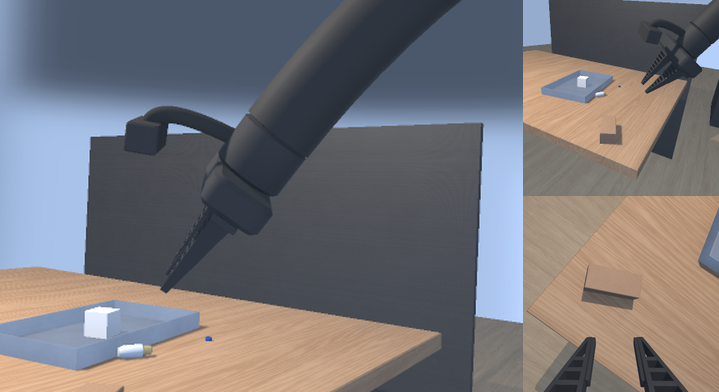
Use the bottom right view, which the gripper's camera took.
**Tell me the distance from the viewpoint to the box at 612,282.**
236 millimeters

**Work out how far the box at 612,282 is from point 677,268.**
152 millimeters

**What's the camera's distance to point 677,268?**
314 millimeters

